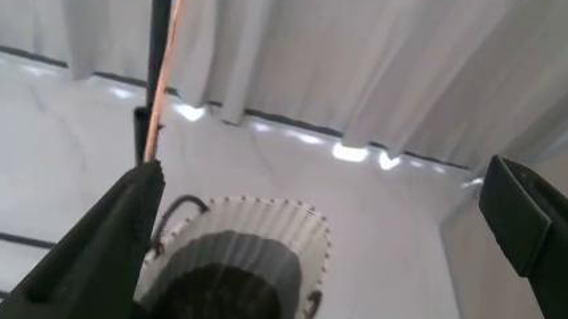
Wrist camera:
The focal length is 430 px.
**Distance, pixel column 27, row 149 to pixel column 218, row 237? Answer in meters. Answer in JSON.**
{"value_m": 0.74}

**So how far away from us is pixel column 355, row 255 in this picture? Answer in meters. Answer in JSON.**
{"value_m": 1.41}

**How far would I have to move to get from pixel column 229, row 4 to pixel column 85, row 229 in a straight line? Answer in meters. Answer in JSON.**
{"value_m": 1.26}

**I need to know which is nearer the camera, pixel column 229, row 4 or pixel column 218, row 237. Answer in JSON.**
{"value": "pixel column 218, row 237"}

